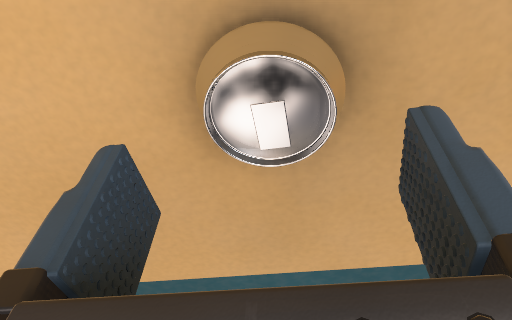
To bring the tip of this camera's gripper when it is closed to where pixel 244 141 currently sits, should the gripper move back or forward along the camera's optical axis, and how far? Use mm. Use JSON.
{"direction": "forward", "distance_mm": 28}

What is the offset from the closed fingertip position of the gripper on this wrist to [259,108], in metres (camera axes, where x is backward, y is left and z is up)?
(-0.015, 0.002, 0.024)

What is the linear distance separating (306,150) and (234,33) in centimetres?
5.9

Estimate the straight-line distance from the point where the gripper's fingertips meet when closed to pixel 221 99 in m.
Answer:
0.04

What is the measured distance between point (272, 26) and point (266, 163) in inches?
2.34

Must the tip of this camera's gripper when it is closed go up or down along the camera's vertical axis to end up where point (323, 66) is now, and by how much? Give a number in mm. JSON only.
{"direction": "up", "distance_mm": 39}

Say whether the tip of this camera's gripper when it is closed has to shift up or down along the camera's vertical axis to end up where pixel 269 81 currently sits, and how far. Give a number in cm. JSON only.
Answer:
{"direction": "up", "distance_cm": 3.3}

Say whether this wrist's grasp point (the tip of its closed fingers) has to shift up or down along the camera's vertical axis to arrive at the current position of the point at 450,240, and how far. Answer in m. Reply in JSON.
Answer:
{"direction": "down", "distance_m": 0.017}

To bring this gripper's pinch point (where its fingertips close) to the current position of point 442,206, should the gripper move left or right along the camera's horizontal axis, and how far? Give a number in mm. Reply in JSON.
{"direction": "right", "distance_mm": 43}

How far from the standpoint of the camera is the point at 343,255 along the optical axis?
257 millimetres

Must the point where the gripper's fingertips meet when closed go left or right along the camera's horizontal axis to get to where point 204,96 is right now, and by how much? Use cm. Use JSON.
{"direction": "left", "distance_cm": 2.5}

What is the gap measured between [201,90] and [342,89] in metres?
0.06

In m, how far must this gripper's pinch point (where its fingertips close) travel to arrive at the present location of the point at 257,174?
0.08

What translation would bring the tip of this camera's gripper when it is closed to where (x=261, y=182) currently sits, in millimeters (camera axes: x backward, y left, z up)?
(-81, 1, -10)

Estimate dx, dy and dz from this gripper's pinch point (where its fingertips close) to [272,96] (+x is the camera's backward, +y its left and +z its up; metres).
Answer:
(-0.012, -0.003, 0.028)

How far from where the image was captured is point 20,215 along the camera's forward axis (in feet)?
0.80

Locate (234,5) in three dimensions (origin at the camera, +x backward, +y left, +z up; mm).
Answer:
(-147, 9, 63)

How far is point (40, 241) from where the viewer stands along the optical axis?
0.10 m

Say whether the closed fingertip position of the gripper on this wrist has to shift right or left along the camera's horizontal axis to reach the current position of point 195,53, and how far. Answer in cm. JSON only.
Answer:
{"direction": "left", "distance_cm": 3.1}

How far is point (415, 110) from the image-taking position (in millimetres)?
110
